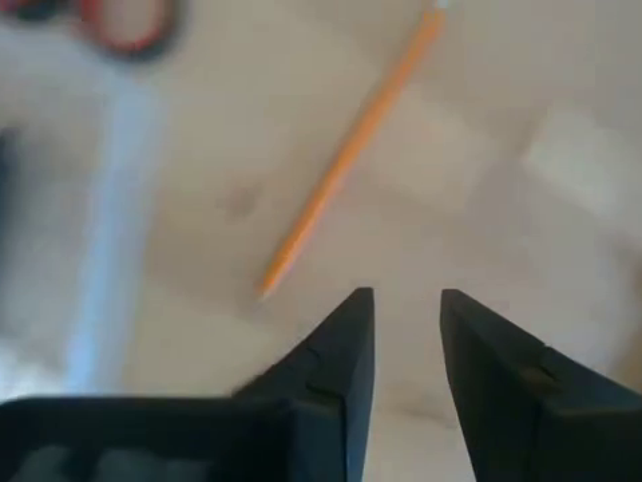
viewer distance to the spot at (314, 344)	73 millimetres
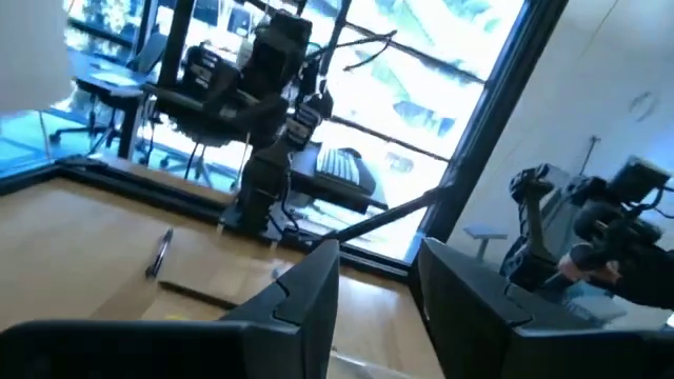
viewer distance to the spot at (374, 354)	504 millimetres
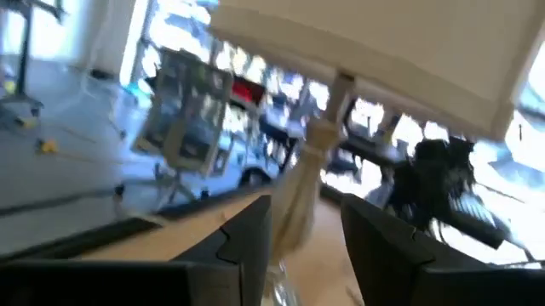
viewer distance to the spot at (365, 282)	82 millimetres
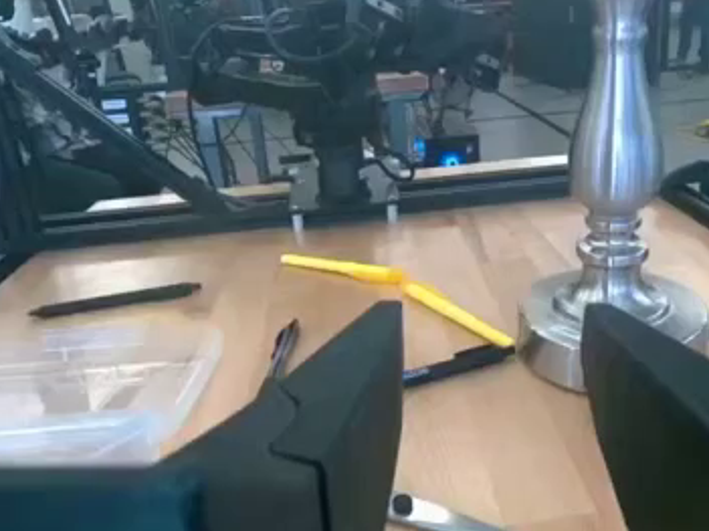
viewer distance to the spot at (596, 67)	347 millimetres
